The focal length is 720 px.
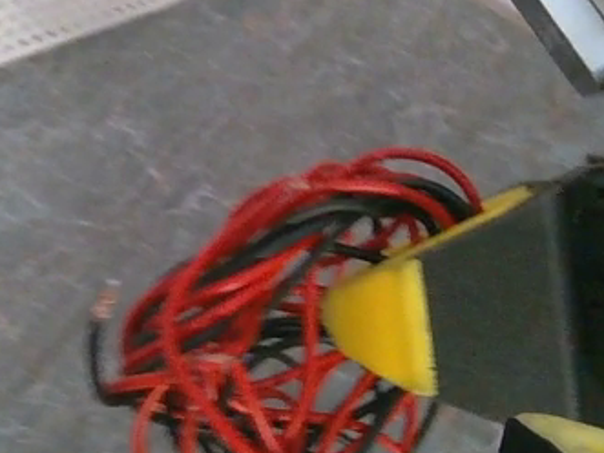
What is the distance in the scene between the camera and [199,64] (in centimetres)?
47.2

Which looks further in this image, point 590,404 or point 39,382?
point 39,382

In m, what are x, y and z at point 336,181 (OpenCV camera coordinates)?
(0.009, -0.012, 0.193)

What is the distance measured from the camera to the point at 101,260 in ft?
1.144

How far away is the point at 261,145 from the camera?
43.5 centimetres

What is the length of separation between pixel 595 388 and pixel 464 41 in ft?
1.436

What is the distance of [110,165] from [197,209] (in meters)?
0.056

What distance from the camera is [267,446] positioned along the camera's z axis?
179 millimetres

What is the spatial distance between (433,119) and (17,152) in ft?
0.893

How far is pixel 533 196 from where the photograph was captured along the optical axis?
17.7 cm

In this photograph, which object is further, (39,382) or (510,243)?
(39,382)

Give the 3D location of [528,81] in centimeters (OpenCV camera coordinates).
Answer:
(16.6, -10.9, 56.0)

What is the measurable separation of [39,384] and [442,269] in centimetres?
19.5

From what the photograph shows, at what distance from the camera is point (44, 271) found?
334mm

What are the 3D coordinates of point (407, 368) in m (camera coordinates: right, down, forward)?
(0.026, 0.035, 0.187)

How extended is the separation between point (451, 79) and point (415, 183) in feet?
1.171

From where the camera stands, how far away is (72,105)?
41.4 cm

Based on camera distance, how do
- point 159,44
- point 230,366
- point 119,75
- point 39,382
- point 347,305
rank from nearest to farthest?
point 230,366 → point 347,305 → point 39,382 → point 119,75 → point 159,44

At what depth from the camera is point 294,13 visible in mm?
542

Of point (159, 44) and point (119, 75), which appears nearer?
point (119, 75)

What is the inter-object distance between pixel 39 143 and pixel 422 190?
0.861 feet

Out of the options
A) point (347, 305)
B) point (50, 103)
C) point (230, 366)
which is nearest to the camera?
point (230, 366)

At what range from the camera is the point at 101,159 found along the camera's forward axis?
39.2cm
